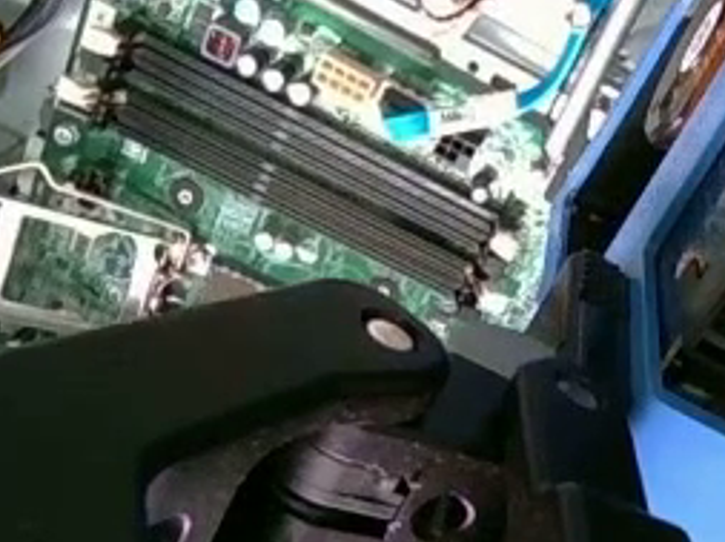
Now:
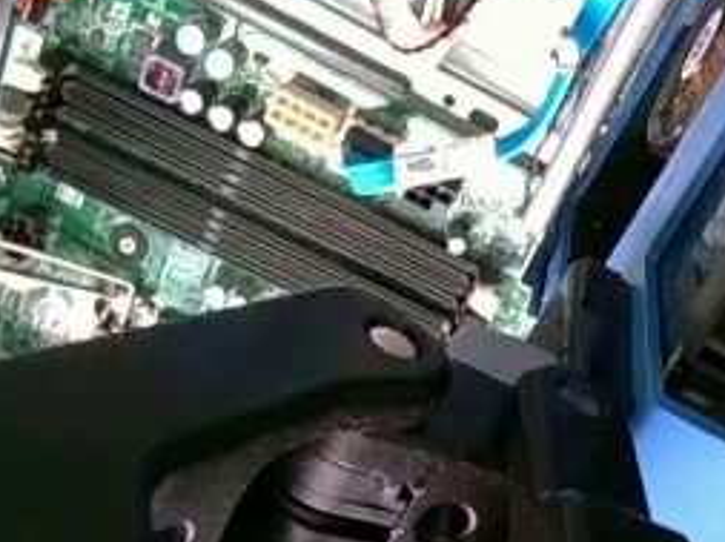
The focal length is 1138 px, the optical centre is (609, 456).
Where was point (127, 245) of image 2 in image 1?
[185, 196]
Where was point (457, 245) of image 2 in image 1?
[479, 194]
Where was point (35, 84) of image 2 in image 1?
[111, 49]
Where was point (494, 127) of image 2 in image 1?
[513, 87]
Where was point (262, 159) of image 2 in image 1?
[307, 117]
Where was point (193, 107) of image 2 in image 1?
[248, 70]
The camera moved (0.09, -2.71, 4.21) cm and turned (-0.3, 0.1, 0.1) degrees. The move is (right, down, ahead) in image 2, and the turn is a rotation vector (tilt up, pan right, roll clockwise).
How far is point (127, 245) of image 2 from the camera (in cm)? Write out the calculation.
In image 1: (185, 196)
Lens distortion: small
Without the rotation = (185, 196) rotated by (0.3, -0.1, -0.1) degrees = (182, 190)
Parallax in x = 182 - 127 = 55 px
Pixels from centre = 182 - 609 = -427 px
Depth = (focal length * move right - pixels from centre * move ahead) / parallax = (1138 * 0.09 - (-427) * 4.21) / 55 = (102.42 - (-1797.67)) / 55 = 1900.09 / 55 = 34.5 cm
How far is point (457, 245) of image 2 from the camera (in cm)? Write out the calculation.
In image 1: (479, 194)
Lens distortion: small
Without the rotation = (479, 194) rotated by (0.3, -0.1, -0.1) degrees = (476, 188)
Parallax in y = 188 - 245 = -57 px
Pixels from centre = 188 - 456 = -268 px
Depth = (focal length * move down - pixels from centre * move ahead) / parallax = (1138 * (-2.71) - (-268) * 4.21) / (-57) = (-3083.98 - (-1128.28)) / (-57) = -1955.7 / (-57) = 34.3 cm
